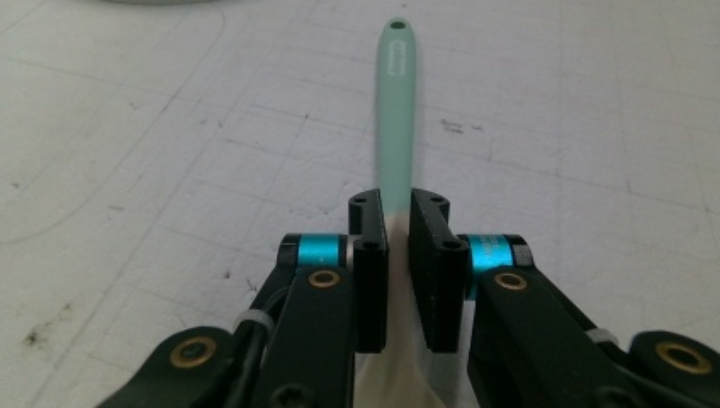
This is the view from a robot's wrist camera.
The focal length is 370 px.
- the green handle at 394,102 range from camera: 14.5 cm
- the spot at 184,55 depth from viewpoint: 16.4 cm
- measured depth of the spot at 245,294: 10.7 cm
- the spot at 652,296 camera distance: 10.8 cm
